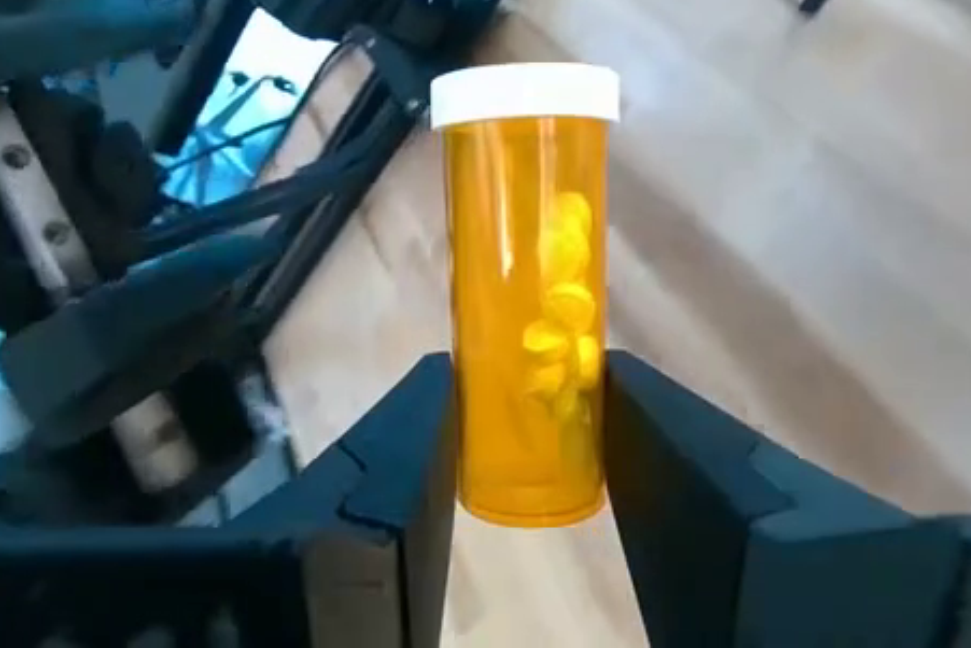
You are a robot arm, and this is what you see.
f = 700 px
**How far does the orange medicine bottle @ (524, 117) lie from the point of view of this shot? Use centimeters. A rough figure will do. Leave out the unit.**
9

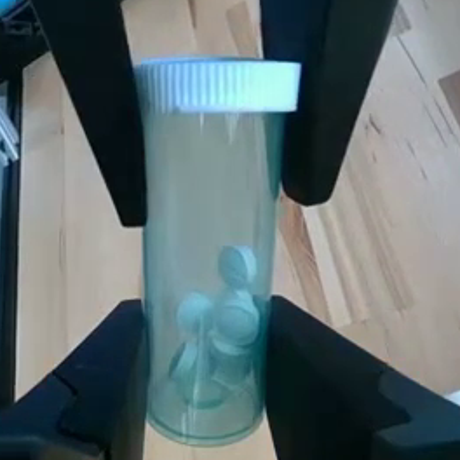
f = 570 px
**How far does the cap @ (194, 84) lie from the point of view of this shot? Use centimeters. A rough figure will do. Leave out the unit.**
8

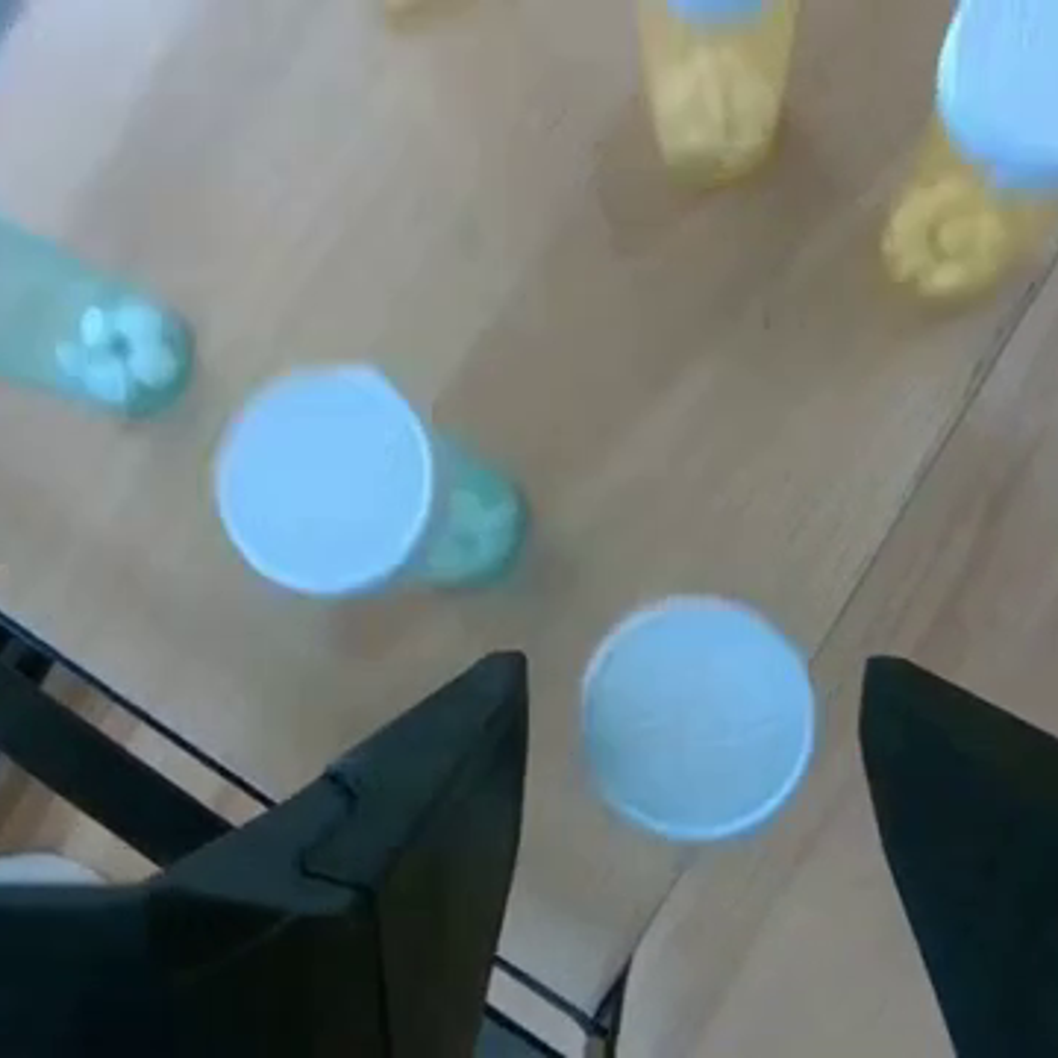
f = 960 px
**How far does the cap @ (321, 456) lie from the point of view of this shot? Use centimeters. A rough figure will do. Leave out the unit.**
11

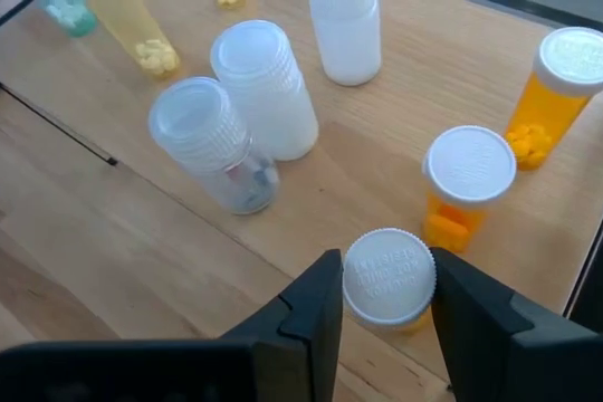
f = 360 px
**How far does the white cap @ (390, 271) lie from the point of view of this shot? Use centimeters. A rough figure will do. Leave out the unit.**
10

